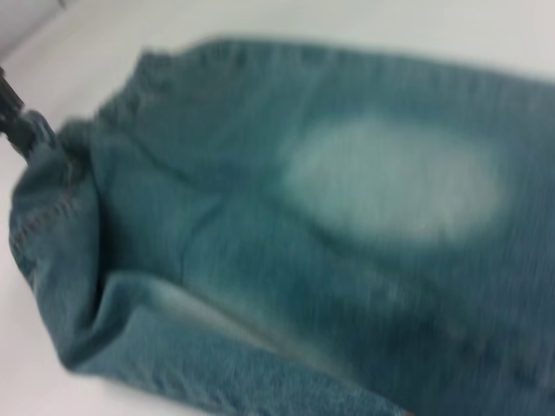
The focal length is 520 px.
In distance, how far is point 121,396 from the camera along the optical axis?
0.353 m

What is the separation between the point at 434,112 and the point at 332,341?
0.190 m

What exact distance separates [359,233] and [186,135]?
22.2cm

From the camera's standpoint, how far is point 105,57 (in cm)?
67.0

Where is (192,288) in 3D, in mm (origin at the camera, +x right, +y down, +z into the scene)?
(-65, 57, 380)

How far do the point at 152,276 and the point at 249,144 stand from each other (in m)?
0.140

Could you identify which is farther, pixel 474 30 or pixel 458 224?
pixel 474 30

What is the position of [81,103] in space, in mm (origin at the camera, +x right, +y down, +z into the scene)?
(-237, -125, 623)

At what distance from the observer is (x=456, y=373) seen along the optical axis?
274mm

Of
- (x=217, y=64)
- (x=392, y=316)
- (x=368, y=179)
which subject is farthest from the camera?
(x=217, y=64)

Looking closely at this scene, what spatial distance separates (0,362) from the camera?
41.7 centimetres

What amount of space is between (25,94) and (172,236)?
1.361 feet

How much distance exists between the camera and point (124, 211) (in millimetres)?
462

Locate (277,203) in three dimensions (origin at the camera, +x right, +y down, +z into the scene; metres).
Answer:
(-0.004, -0.005, 0.400)

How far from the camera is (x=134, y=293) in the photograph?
0.390 m

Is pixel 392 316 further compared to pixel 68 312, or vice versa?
pixel 68 312

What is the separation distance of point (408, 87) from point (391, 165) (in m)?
0.077

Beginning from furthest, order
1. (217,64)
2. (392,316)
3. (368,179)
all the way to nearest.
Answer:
(217,64)
(368,179)
(392,316)

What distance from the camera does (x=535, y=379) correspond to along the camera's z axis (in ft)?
0.848

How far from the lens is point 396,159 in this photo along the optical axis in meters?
0.380

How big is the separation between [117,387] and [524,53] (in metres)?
0.375

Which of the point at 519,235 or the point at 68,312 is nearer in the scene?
the point at 519,235

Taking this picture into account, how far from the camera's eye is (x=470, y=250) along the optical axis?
31.4cm
